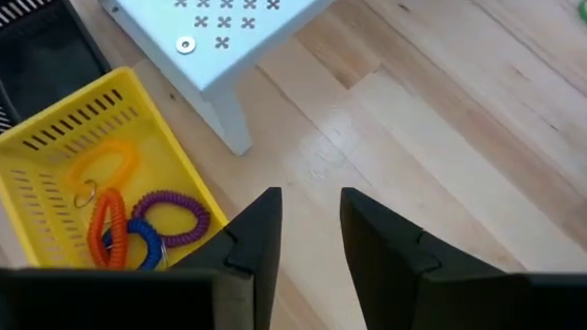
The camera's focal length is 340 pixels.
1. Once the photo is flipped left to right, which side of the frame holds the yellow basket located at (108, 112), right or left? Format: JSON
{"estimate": "right"}
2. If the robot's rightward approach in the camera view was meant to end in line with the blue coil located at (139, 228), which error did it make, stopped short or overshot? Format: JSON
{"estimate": "overshot"}
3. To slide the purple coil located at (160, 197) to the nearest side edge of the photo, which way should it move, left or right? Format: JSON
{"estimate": "left"}
